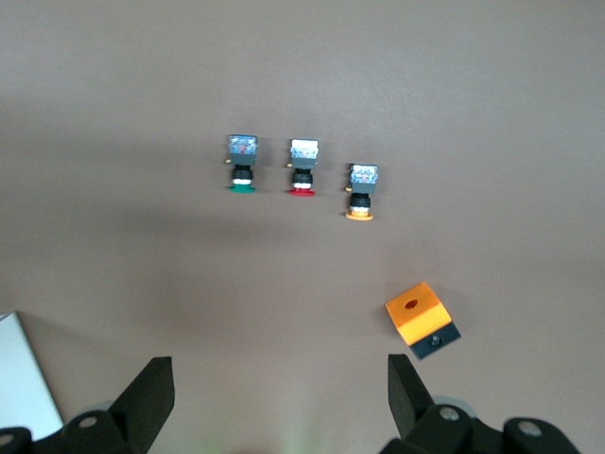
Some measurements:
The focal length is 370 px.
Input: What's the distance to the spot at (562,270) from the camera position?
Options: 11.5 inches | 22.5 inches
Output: 22.5 inches
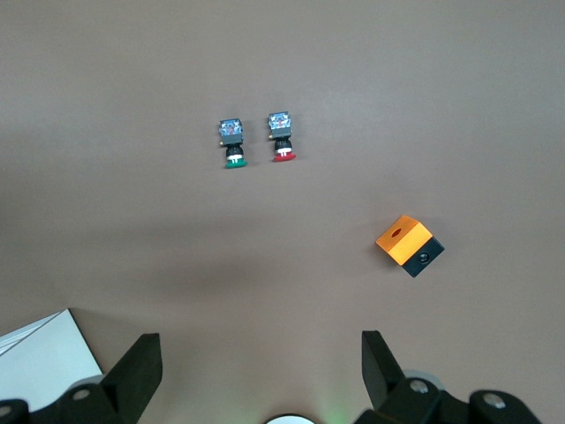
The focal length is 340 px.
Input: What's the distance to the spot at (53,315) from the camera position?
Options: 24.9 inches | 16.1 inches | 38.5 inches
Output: 24.9 inches
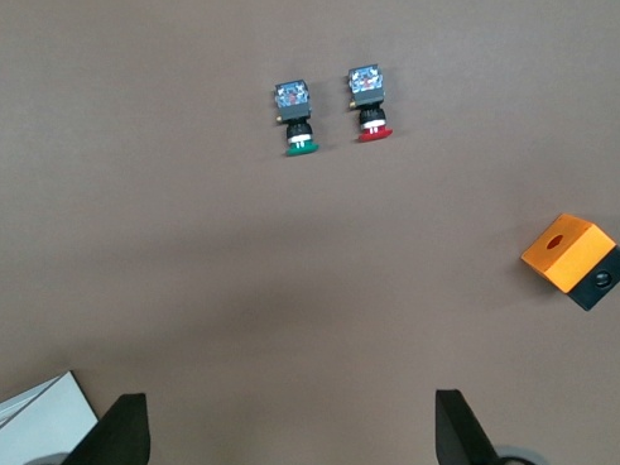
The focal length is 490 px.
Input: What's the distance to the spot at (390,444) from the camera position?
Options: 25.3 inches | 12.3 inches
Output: 25.3 inches
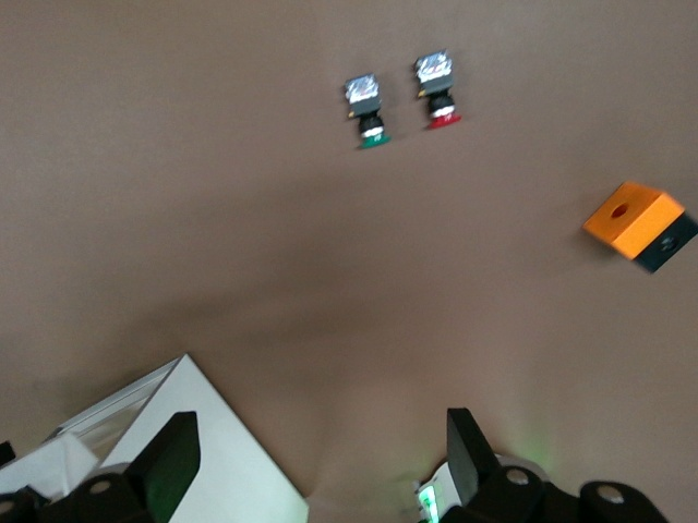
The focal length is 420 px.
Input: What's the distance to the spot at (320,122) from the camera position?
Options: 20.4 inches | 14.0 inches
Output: 20.4 inches
